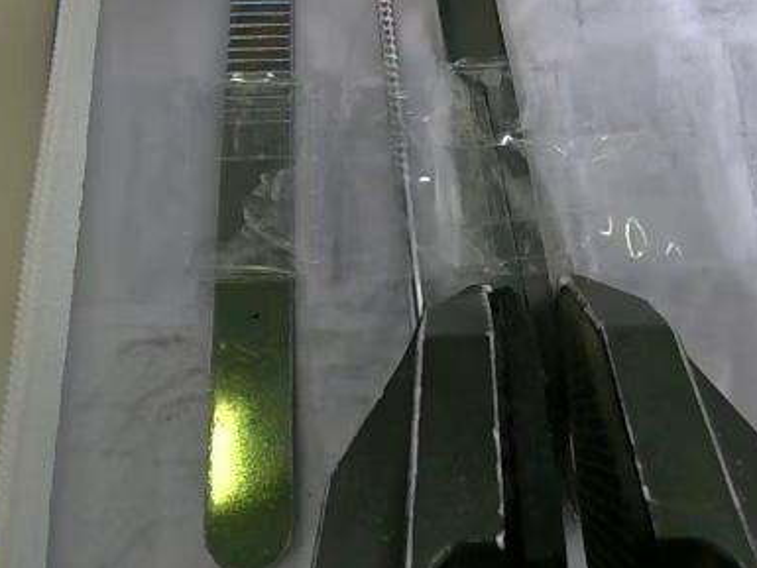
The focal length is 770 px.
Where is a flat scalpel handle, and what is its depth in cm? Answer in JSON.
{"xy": [248, 264], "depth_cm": 10.7}
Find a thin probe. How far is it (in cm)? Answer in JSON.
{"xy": [394, 89], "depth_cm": 11.5}
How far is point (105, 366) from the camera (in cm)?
10.4
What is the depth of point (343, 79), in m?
0.115
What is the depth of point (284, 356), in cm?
10.3
